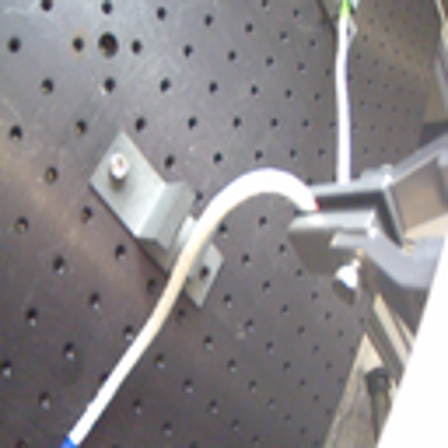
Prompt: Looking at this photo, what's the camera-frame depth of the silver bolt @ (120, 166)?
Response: About 19.0 cm from the camera.

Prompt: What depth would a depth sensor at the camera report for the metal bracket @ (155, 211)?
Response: Its depth is about 19.6 cm.

